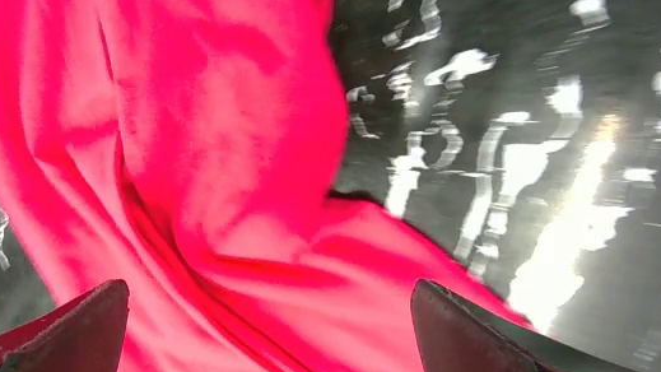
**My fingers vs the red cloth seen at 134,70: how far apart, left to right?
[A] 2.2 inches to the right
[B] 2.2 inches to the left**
B

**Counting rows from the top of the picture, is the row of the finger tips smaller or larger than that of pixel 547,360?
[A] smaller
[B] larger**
A

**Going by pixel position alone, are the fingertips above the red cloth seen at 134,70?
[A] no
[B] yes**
A

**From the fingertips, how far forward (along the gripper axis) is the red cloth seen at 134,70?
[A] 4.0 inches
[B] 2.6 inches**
A

